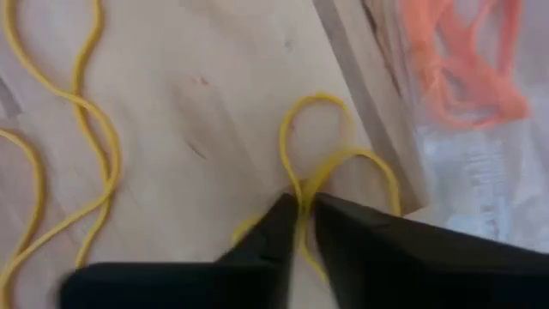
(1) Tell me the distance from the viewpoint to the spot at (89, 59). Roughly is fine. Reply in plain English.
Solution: Close to 86 millimeters.
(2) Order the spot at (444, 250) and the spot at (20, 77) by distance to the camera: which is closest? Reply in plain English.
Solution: The spot at (444, 250) is closer.
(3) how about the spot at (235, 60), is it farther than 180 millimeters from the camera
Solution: no
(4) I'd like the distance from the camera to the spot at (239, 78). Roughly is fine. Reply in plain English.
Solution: It's 89 millimeters away.
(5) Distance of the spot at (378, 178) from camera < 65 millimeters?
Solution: no
